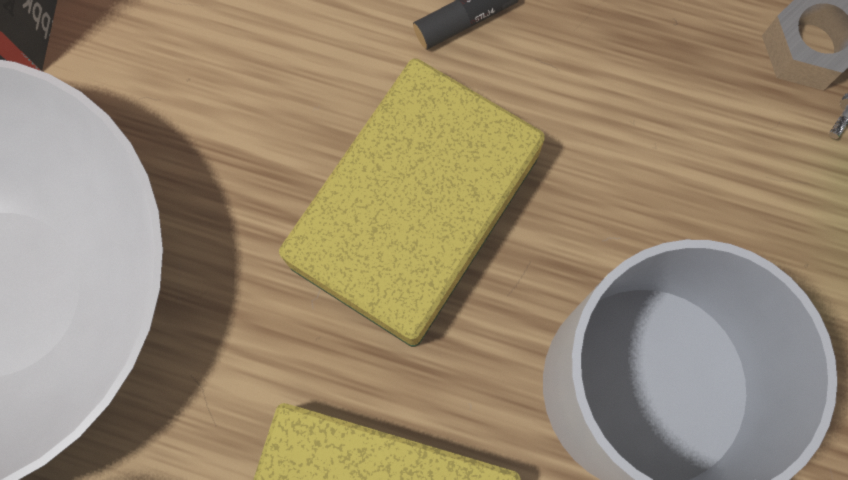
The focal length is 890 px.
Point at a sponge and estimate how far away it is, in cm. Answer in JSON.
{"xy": [413, 201], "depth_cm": 37.7}
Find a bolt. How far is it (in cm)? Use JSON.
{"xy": [841, 119], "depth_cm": 40.8}
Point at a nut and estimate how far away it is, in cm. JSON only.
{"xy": [799, 56], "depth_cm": 40.1}
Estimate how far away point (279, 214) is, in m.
0.409
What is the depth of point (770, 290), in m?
0.324
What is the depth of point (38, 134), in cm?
39.2
